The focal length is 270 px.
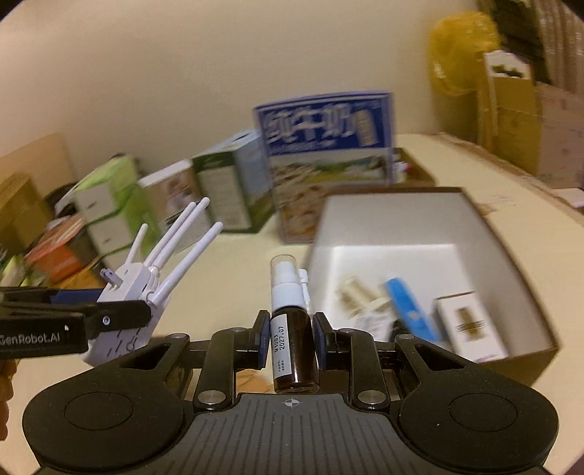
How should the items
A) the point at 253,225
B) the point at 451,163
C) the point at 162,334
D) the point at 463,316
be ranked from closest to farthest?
the point at 463,316 < the point at 162,334 < the point at 253,225 < the point at 451,163

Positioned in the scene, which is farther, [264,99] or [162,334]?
[264,99]

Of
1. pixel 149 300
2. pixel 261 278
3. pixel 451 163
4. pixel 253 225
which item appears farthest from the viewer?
pixel 451 163

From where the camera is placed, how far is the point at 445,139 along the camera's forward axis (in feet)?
3.46

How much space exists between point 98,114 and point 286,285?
4.946 ft

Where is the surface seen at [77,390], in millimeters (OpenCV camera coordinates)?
(-54, 35, 47)

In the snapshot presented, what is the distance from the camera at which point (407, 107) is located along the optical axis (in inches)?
43.74

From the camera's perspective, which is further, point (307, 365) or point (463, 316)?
point (463, 316)

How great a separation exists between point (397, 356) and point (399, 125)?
4.466 feet

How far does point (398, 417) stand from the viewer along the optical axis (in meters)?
0.05

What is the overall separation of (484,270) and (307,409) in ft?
1.23

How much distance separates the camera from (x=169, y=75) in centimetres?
96.5

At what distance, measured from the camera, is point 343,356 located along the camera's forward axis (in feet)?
0.30

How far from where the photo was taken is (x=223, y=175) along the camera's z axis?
560 mm

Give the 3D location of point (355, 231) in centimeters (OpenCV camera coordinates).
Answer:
(11.7, -4.1, 49.3)

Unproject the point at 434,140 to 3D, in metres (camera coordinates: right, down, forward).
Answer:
(0.662, -0.525, 1.067)

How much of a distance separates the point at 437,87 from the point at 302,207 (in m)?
1.09

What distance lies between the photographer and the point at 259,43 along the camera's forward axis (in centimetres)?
93.1

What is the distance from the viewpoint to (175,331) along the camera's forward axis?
41.1 cm

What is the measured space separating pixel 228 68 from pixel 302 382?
1269 mm

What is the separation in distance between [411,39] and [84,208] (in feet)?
4.72

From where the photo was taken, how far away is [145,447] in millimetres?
37

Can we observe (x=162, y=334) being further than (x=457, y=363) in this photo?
Yes
